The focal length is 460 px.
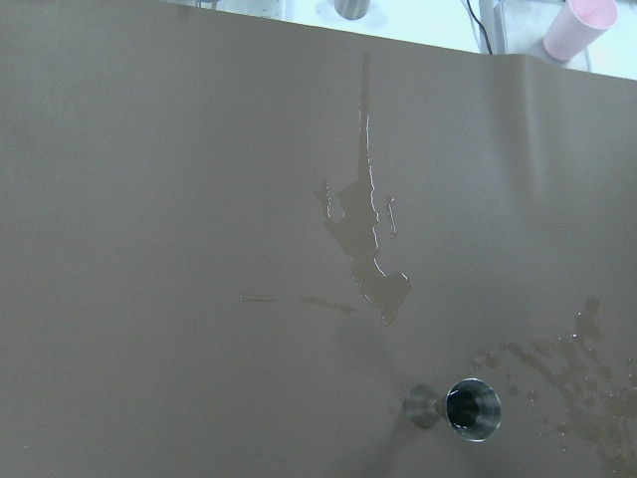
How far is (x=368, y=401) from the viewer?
18.54 inches

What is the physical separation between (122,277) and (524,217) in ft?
1.513

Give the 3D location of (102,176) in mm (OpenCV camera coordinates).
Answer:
(-240, -72, 511)

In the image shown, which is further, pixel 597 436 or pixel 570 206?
pixel 570 206

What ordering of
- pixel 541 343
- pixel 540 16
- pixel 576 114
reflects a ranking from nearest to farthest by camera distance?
pixel 541 343 < pixel 576 114 < pixel 540 16

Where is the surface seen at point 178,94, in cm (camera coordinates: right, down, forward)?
(-16.8, -17.7, 55.4)

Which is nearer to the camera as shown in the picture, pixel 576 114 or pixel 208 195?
pixel 208 195

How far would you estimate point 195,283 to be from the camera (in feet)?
1.600

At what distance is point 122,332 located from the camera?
0.464 meters

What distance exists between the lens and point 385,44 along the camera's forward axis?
610mm

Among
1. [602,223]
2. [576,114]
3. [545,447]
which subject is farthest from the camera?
[576,114]

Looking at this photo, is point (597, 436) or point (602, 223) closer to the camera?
point (597, 436)

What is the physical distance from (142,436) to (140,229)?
20.8 cm

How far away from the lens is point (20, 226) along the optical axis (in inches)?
19.06

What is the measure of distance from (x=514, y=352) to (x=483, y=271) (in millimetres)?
93

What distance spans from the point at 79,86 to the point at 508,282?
1.795 feet

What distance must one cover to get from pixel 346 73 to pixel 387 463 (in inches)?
17.89

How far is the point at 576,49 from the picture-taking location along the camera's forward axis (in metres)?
0.686

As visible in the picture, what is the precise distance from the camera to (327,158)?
1.806 feet

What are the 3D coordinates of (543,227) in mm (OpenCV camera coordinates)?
(270, -17, 555)

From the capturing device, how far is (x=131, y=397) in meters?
0.447

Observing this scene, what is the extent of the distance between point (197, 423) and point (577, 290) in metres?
0.443

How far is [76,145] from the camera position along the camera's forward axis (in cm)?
51.8
